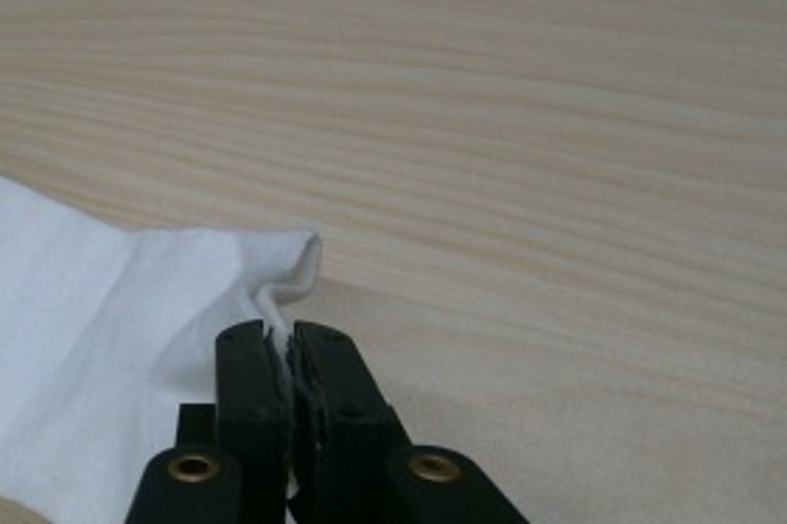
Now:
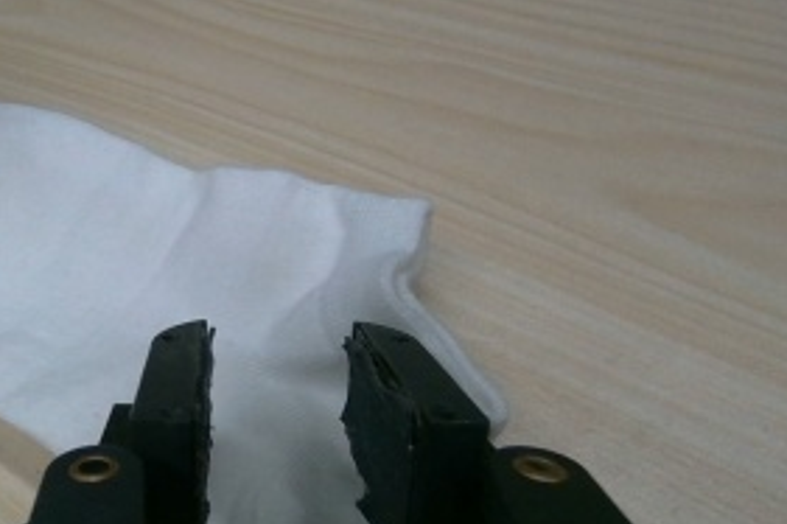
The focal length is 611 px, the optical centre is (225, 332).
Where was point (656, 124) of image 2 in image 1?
[427, 317]
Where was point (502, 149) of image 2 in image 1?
hidden
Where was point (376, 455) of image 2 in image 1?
on the gripper
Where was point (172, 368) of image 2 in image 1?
on the gripper
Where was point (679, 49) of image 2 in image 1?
[450, 229]
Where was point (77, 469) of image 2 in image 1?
on the gripper
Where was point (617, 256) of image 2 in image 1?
hidden
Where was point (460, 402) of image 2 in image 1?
on the gripper
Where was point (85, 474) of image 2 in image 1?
on the gripper
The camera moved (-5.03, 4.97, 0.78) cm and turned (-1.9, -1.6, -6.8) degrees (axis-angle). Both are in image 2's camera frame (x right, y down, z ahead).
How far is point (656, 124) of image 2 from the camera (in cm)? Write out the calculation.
In image 1: (427, 317)
Lens distortion: small
Corrected for the turn = (427, 317) rotated by (1.9, 1.6, 6.8) degrees = (448, 322)
Parallax in x = 448 − 656 = -208 px
Pixels from centre = 448 − 225 = 223 px
Depth = (focal length × move right − pixels from centre × move ahead) ÷ parallax = (611 × (-5.03) − 223 × 0.78) ÷ (-208) = (-3073.33 − 173.94) ÷ (-208) = -3247.27 ÷ (-208) = 15.6 cm
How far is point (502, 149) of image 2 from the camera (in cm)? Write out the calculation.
In image 1: hidden, so can't triangulate
Depth by eye ≈ 15.6 cm
